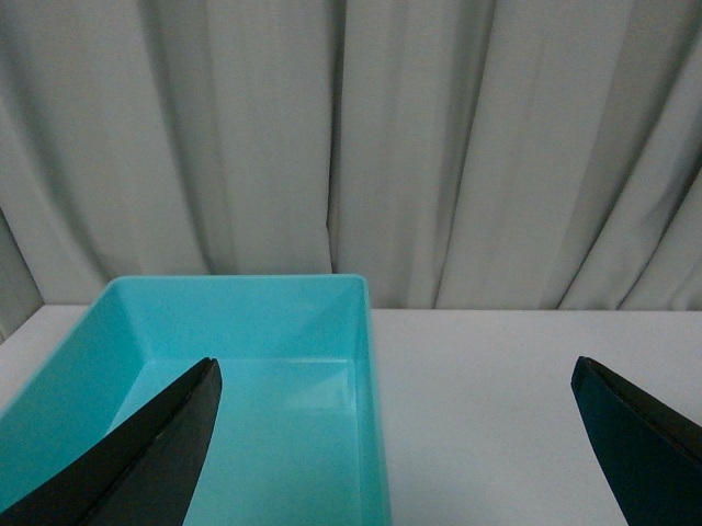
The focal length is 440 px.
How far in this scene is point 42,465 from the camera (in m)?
0.30

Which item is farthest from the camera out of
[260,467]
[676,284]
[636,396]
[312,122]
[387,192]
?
[676,284]

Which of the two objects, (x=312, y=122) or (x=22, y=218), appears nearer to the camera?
(x=312, y=122)

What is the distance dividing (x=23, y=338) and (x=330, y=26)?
18.31 inches

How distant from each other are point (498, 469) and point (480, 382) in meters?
0.10

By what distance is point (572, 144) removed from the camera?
1.355ft

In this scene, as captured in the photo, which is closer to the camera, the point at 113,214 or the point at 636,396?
the point at 636,396

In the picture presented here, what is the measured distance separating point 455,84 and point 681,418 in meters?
0.37

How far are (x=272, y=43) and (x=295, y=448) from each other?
1.118ft

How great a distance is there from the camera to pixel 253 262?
0.49 meters

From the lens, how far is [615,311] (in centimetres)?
54.2

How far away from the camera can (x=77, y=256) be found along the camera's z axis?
1.602 ft

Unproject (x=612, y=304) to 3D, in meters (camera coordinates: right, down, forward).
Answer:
(0.325, 0.043, 0.540)

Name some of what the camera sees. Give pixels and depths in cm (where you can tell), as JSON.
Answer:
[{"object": "pale pleated curtain", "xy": [439, 143], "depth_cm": 41.9}, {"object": "turquoise bin", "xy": [366, 374]}]

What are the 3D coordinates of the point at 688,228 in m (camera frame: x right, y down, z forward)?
(0.360, -0.044, 0.462)

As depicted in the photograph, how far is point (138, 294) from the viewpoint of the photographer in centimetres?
41.3

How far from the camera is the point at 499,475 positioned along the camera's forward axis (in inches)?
13.91

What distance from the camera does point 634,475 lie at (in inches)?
3.25
